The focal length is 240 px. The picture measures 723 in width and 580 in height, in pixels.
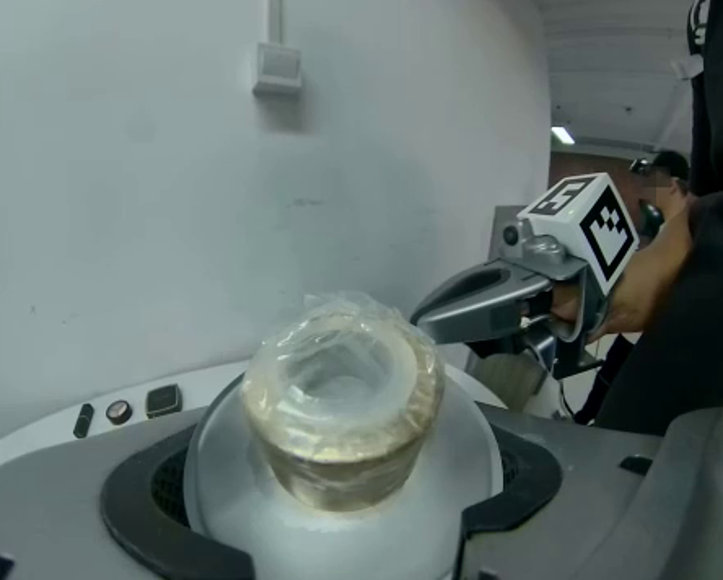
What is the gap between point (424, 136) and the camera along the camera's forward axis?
2.139ft

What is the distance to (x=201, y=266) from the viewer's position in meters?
0.41

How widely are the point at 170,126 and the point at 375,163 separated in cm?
45.9

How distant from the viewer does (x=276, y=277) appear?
0.52m

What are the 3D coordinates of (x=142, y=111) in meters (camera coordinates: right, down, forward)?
(-0.351, -0.297, 0.253)

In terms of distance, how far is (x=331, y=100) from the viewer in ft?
1.48

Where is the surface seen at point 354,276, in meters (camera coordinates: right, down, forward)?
(-0.019, -0.037, 0.655)

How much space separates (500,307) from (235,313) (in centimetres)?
48.5

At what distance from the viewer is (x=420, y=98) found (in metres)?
0.60

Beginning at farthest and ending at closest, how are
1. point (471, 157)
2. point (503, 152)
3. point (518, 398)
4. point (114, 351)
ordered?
point (518, 398) > point (503, 152) > point (471, 157) > point (114, 351)

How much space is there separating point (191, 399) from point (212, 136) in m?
0.49

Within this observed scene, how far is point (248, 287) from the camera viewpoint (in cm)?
48.2

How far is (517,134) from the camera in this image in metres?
1.04

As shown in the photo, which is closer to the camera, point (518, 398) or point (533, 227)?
point (533, 227)

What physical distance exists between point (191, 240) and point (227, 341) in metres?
0.23

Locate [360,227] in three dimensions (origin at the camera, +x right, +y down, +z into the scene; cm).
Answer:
(-0.1, -16.0, 61.5)

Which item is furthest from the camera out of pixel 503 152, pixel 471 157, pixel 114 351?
pixel 503 152

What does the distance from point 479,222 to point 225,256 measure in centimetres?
98.7

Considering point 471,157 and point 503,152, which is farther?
point 503,152

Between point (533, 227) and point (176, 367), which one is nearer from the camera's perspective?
point (533, 227)

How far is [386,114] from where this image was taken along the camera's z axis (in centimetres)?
55.0

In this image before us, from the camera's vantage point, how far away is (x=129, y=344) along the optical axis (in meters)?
0.35

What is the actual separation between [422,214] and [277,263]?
481 millimetres
